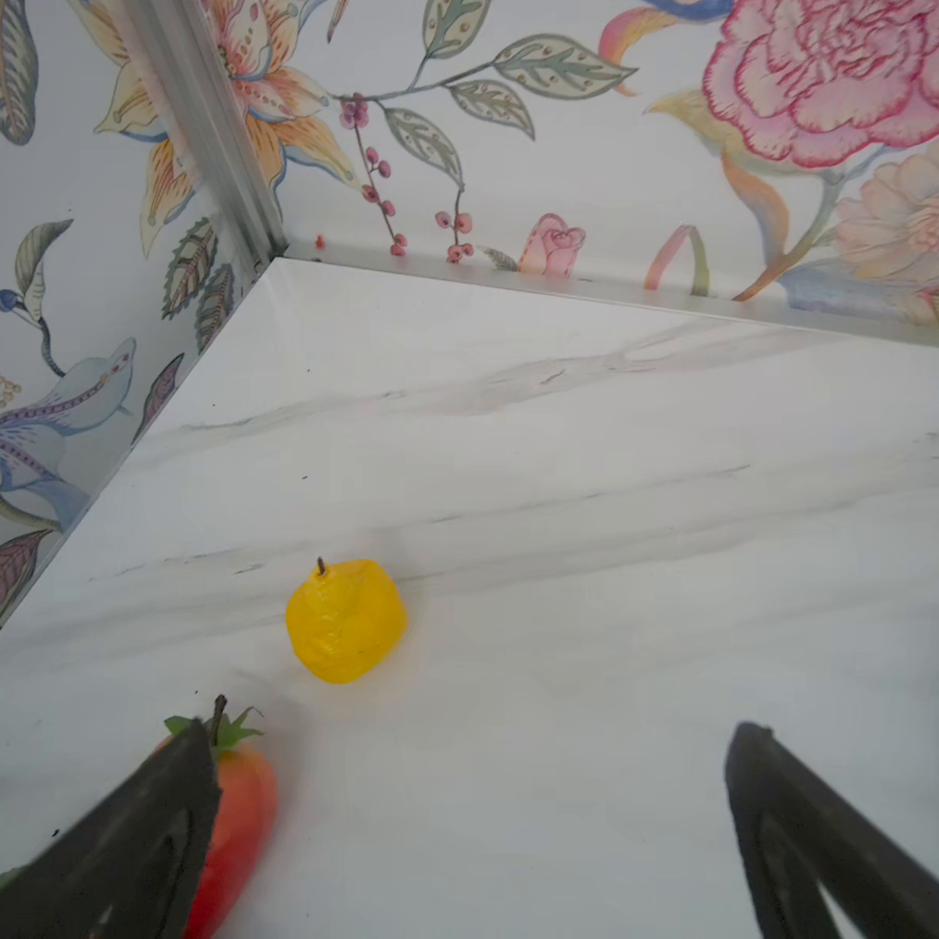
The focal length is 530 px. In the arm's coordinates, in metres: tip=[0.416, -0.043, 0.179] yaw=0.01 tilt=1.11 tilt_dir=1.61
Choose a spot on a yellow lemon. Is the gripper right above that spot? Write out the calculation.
Yellow lemon: pixel (346, 619)
Spot straight below the gripper: (493, 825)
Gap right in the picture ≈ -0.063 m
Gap up in the picture ≈ 0.070 m
Picture right, in the arm's axes = (cos(yaw), sin(yaw)) = (cos(0.01), sin(0.01)) = (1.000, 0.010)
Picture up, in the arm's axes = (-sin(yaw), cos(yaw)) = (-0.010, 1.000)
Move = gap right * picture right + gap up * picture up = -0.063 * (1.000, 0.010) + 0.070 * (-0.010, 1.000) = (-0.064, 0.069) m
Goal = tip + move = (0.416, -0.043) + (-0.064, 0.069) = (0.352, 0.026) m
Distance to move = sqrt((-0.064)^2 + 0.069^2) = 0.094 m
Lined up (within 0.02 m)? 0.094 >= 0.02, so no
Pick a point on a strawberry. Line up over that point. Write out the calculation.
Strawberry: pixel (240, 804)
Spot straight below the gripper: (493, 825)
Gap right in the picture ≈ -0.097 m
Gap up in the picture ≈ 0.004 m
Picture right, in the arm's axes = (cos(yaw), sin(yaw)) = (cos(0.01), sin(0.01)) = (1.000, 0.010)
Picture up, in the arm's axes = (-sin(yaw), cos(yaw)) = (-0.010, 1.000)
Move = gap right * picture right + gap up * picture up = -0.097 * (1.000, 0.010) + 0.004 * (-0.010, 1.000) = (-0.097, 0.003) m
Goal = tip + move = (0.416, -0.043) + (-0.097, 0.003) = (0.319, -0.040) m
Distance to move = sqrt((-0.097)^2 + 0.003^2) = 0.097 m
Lined up already (within 0.02 m)? 0.097 >= 0.02, so no
